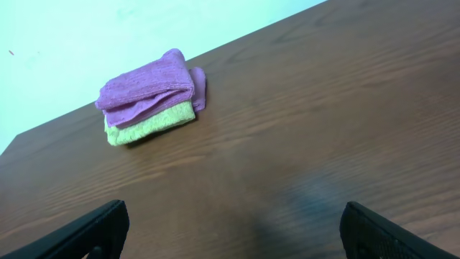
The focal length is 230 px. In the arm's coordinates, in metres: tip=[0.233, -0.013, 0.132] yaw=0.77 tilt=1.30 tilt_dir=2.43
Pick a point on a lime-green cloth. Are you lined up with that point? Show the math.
Lime-green cloth: at (177, 114)
Going straight down, the gripper lands: below the picture
Gap right in the picture ≈ -0.128 m
Gap up in the picture ≈ 0.244 m
Picture right, in the arm's axes = (cos(yaw), sin(yaw)) = (cos(0.77), sin(0.77)) = (0.718, 0.696)
Picture up, in the arm's axes = (-sin(yaw), cos(yaw)) = (-0.696, 0.718)
Move = gap right · picture right + gap up · picture up = -0.128 · (0.718, 0.696) + 0.244 · (-0.696, 0.718) = (-0.262, 0.086) m
New position = tip + move = (0.233, -0.013) + (-0.262, 0.086) = (-0.029, 0.073) m
Distance to move = √((-0.262)² + 0.086²) = 0.276 m
Lined up (within 0.02 m)? 0.276 ≥ 0.02, so no
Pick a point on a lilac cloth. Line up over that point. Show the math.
Lilac cloth: at (155, 86)
Going straight down, the gripper lands: below the picture
Gap right in the picture ≈ -0.145 m
Gap up in the picture ≈ 0.262 m
Picture right, in the arm's axes = (cos(yaw), sin(yaw)) = (cos(0.77), sin(0.77)) = (0.718, 0.696)
Picture up, in the arm's axes = (-sin(yaw), cos(yaw)) = (-0.696, 0.718)
Move = gap right · picture right + gap up · picture up = -0.145 · (0.718, 0.696) + 0.262 · (-0.696, 0.718) = (-0.286, 0.087) m
New position = tip + move = (0.233, -0.013) + (-0.286, 0.087) = (-0.053, 0.074) m
Distance to move = √((-0.286)² + 0.087²) = 0.299 m
Lined up before moving (within 0.02 m)? 0.299 ≥ 0.02, so no
